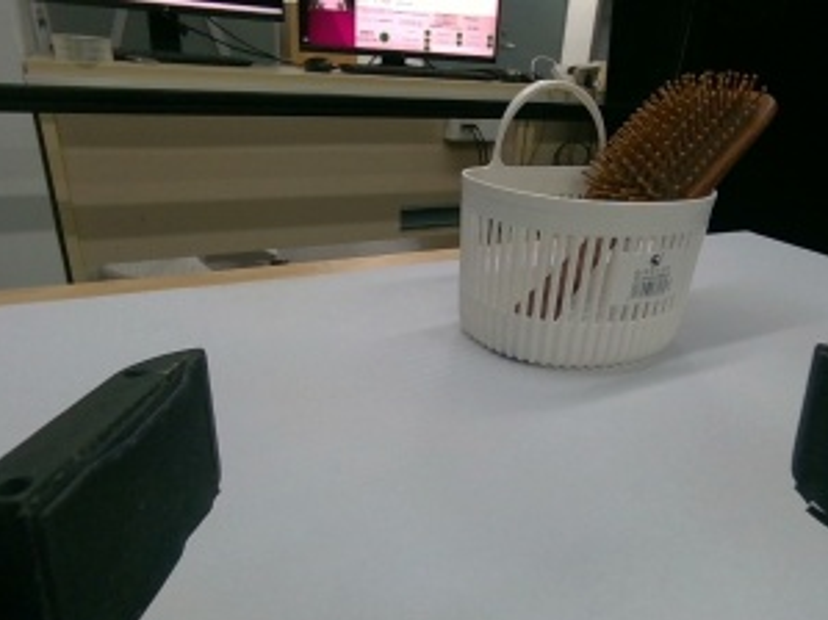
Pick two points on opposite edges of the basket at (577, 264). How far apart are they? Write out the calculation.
Actual size ≈ 14.0 cm
Edge pixels: (464, 198), (693, 265)
Size in pixels = √((693 − 464)² + (265 − 198)²) = 239 px
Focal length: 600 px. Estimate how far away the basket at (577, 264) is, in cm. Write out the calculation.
Distance from the camera = focal length × actual size ÷ size in pixels = 600 × 14.0 ÷ 239 = 35.1 cm
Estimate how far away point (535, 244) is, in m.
0.33
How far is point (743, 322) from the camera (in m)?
0.44
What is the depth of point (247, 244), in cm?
149.3
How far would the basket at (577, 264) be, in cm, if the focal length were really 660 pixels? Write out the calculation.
Distance from the camera = focal length × actual size ÷ size in pixels = 660 × 14.0 ÷ 239 = 38.7 cm
